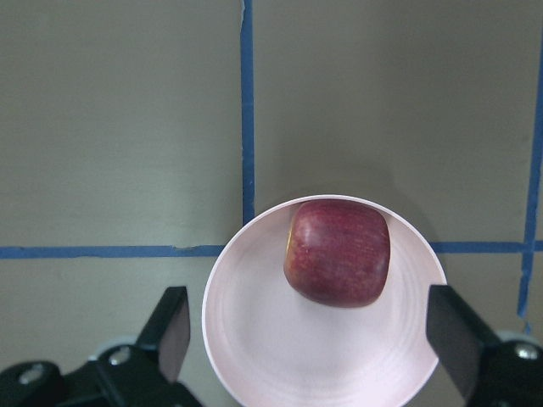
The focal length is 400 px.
The spot at pixel (x=9, y=323) is more remote from the camera than the spot at pixel (x=141, y=388) by twenty-six centimetres.
The spot at pixel (x=270, y=240) appears at a camera distance of thirty-three centimetres.
Going straight from the spot at pixel (x=207, y=216) to the spot at pixel (x=9, y=323) covers twenty centimetres.
From where the picture was taken, the spot at pixel (x=207, y=216) is about thirty-three centimetres away.
Looking through the camera, the spot at pixel (x=513, y=181) is about thirty-three centimetres away.
The depth of the spot at pixel (x=369, y=205) is thirty centimetres.
As far as I can tell, the spot at pixel (x=154, y=332) is eleven centimetres from the camera.
Measured in 3D, the distance from the spot at pixel (x=513, y=181) to the spot at pixel (x=154, y=332) is thirty-three centimetres.
